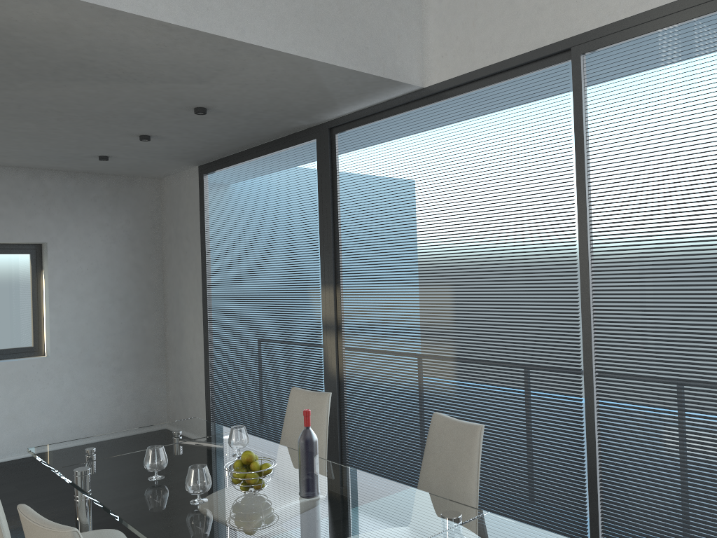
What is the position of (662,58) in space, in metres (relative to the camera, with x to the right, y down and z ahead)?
(1.33, -0.92, 2.71)

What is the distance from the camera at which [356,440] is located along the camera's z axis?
4.31 meters

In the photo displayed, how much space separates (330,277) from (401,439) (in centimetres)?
126

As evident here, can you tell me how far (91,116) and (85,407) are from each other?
323 cm

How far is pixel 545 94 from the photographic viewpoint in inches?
125

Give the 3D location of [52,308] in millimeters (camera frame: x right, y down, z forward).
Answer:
(-2947, 381, 5974)

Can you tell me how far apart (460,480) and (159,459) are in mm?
1247

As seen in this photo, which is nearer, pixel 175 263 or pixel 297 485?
pixel 297 485

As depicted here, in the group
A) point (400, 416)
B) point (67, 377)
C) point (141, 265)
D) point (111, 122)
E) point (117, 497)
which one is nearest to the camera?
point (117, 497)

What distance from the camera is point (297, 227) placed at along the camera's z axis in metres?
4.82

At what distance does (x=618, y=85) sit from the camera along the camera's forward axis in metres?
2.86

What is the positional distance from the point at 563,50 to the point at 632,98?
47 centimetres

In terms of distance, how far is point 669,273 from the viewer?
2693mm

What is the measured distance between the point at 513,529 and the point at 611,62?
6.93 ft

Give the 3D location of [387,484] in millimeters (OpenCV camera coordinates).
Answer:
(115, 854, 2463)

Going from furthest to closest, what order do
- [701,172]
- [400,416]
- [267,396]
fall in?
[267,396], [400,416], [701,172]

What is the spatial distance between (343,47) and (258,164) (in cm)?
205

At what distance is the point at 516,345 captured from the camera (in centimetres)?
331

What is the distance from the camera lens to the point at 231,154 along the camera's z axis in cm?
555

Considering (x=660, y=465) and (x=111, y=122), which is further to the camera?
(x=111, y=122)

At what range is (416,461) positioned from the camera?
3.87m

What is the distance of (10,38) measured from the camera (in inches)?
111

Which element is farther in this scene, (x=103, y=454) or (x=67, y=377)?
(x=67, y=377)
